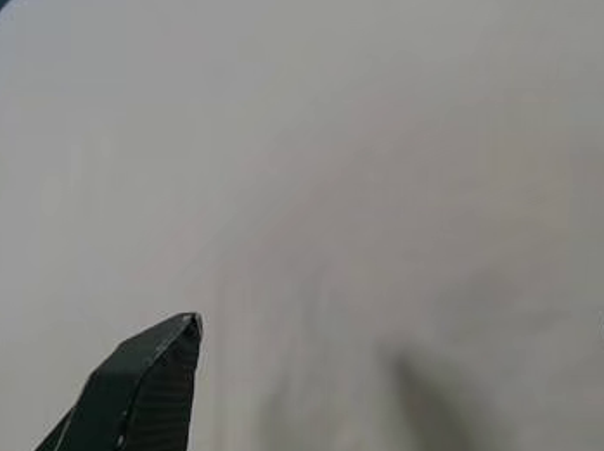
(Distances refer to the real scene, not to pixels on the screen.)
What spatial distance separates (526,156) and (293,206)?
5.8cm

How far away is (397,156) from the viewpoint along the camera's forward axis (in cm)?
16.7

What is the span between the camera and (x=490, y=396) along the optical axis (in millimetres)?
153

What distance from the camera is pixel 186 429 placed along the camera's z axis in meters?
0.097

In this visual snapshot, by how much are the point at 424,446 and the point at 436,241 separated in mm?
48

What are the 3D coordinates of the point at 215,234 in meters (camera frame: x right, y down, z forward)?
(-0.022, 0.002, 0.185)

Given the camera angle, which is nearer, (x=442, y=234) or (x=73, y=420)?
(x=73, y=420)

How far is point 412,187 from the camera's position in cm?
16.5

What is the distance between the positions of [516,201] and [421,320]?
0.114 ft

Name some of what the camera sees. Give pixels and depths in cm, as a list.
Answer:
- cream pillow (400, 170): 16.6 cm

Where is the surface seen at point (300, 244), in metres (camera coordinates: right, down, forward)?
(0.000, 0.005, 0.173)

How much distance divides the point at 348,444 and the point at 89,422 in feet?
0.312

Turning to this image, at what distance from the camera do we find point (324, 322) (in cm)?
16.8

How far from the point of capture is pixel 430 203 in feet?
0.533

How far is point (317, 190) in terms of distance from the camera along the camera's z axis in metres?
0.174

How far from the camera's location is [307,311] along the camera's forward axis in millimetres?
169
